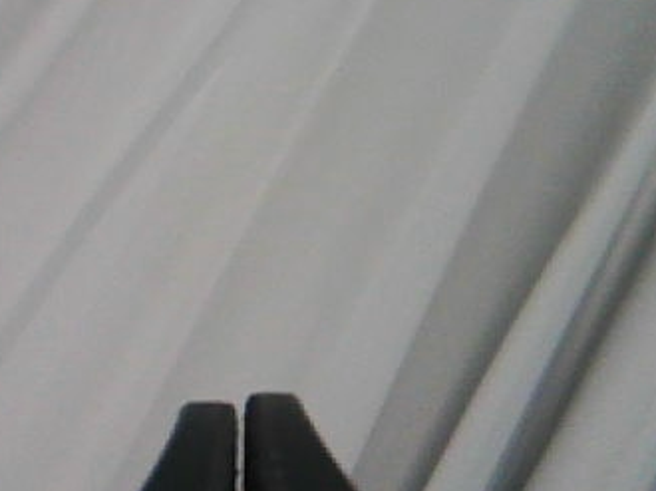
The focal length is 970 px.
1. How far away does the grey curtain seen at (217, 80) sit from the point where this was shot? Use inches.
26 in.
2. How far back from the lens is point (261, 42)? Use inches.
26 in.
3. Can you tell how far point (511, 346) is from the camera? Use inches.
28 in.
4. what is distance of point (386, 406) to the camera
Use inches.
28 in.
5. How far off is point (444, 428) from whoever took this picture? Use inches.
28 in.
